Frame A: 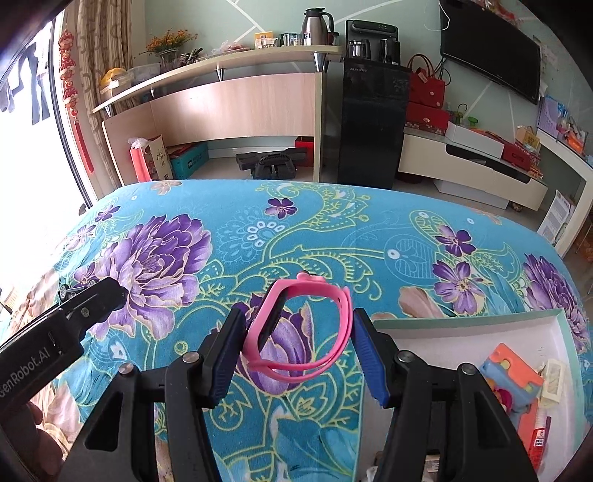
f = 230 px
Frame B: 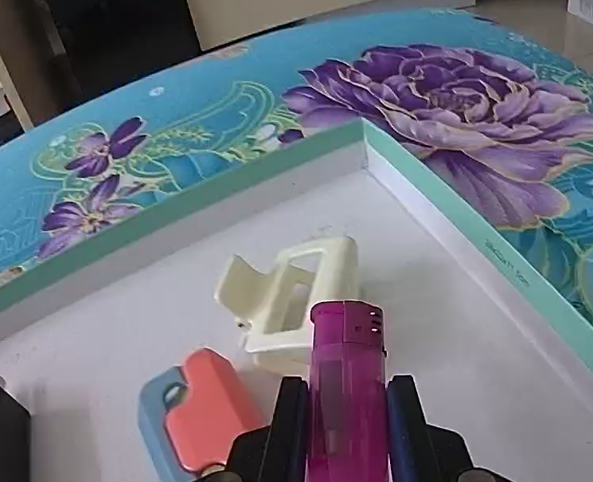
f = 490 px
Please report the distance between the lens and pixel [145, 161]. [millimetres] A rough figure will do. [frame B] 317 mm
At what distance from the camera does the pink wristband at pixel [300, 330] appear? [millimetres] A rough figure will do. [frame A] 190 mm
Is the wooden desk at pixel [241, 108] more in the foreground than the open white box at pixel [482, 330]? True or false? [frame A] false
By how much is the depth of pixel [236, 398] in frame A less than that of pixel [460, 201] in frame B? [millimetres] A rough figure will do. 45 mm
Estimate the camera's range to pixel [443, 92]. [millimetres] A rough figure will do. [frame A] 857 mm
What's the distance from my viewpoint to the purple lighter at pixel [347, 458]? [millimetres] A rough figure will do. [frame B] 109 mm
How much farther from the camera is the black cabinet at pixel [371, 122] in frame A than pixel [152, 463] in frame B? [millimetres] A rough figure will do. 787 mm
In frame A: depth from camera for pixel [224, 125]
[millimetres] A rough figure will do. 1223 mm
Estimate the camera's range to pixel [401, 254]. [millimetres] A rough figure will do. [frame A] 242 mm
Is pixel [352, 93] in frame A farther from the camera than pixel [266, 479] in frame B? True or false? true
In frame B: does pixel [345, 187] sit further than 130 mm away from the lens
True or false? true
